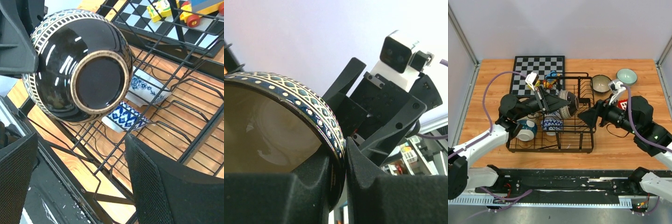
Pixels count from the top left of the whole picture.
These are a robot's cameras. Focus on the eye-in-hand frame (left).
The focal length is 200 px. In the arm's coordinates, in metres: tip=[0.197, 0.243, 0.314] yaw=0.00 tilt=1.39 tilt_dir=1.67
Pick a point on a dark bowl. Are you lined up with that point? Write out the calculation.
Dark bowl: at (79, 65)
Going straight down, the gripper lands at: (161, 188)
Gap right in the image ≈ 0.010 m (measured parallel to the ground, though from here the point appears left of the landing spot)
Gap up in the image ≈ 0.048 m
Image right, in the arm's axes = (cos(yaw), sin(yaw)) = (cos(0.00), sin(0.00)) = (1.000, 0.000)
Image up, in the arm's axes = (-sin(yaw), cos(yaw)) = (0.000, 1.000)
Move = gap right * image right + gap up * image up = 0.010 * (1.000, 0.000) + 0.048 * (0.000, 1.000) = (0.010, 0.048) m
Target = tip + move = (0.197, 0.243) + (0.010, 0.048) = (0.207, 0.291) m
Length of the move = sqrt(0.010^2 + 0.048^2) = 0.049 m
Lined up (within 0.02 m)? 0.049 >= 0.02, so no
